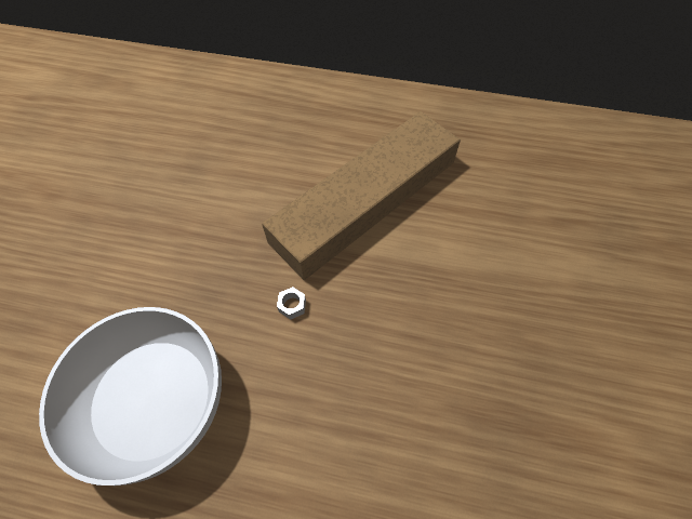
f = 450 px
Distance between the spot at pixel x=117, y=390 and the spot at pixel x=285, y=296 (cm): 11
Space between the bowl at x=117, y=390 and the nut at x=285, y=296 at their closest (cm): 4
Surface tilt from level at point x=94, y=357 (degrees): 63
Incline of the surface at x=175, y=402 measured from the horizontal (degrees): 0
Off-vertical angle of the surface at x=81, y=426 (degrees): 39
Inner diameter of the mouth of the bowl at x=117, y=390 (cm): 8
